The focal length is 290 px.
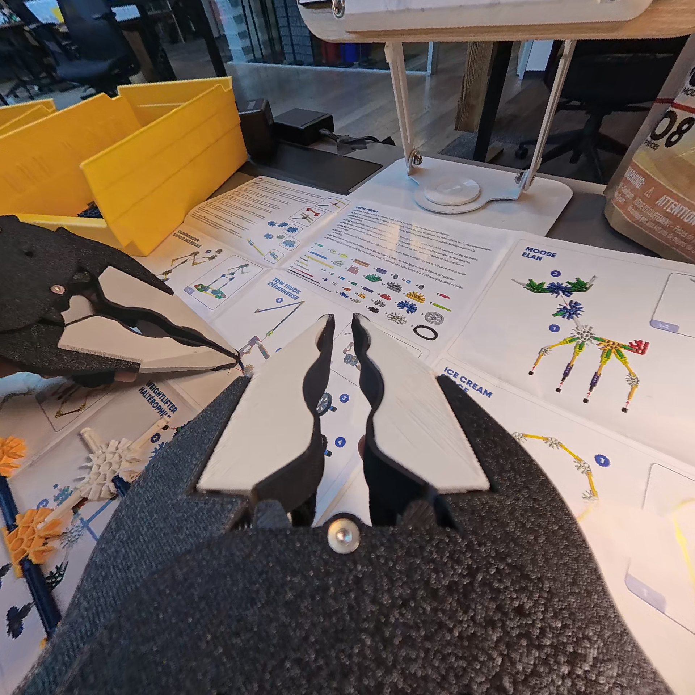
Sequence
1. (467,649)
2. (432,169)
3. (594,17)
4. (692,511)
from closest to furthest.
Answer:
(467,649)
(692,511)
(594,17)
(432,169)

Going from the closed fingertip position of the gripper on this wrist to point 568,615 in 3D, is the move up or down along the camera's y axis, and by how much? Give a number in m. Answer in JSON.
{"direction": "down", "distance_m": 0.054}

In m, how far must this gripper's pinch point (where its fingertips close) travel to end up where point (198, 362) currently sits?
0.127

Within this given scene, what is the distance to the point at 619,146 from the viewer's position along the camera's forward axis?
1.405 meters

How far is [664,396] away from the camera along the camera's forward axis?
17.1 centimetres

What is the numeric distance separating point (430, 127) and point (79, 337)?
2769 mm

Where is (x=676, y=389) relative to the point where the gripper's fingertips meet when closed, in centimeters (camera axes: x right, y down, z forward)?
(19.4, 3.9, 1.9)

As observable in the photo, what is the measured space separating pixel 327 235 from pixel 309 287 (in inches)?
3.29

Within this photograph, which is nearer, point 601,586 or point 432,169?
point 601,586

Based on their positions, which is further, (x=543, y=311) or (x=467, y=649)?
(x=543, y=311)

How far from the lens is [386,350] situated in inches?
4.23

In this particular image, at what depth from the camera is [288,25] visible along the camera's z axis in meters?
3.908

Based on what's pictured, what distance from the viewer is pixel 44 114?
17.26 inches

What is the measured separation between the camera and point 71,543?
0.171m

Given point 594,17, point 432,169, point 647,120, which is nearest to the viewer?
point 594,17

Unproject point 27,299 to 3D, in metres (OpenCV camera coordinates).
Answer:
(-0.178, -0.027, 0.162)

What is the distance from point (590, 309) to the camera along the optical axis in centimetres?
21.2

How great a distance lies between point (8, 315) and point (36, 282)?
0.078ft

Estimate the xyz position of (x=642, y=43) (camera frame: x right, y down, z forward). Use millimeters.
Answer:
(1325, -1365, 1308)

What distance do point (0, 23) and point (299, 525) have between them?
719.7 cm

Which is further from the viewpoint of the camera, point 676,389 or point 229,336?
point 229,336

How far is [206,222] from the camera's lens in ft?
1.222

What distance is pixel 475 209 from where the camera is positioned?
0.322 m

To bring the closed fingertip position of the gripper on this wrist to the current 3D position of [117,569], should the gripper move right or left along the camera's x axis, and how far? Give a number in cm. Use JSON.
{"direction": "left", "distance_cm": 4.0}

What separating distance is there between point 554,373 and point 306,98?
398.1cm

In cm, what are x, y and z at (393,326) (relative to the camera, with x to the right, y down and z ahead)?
(3.8, -1.7, 23.9)

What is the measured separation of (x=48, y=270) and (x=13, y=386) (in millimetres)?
153
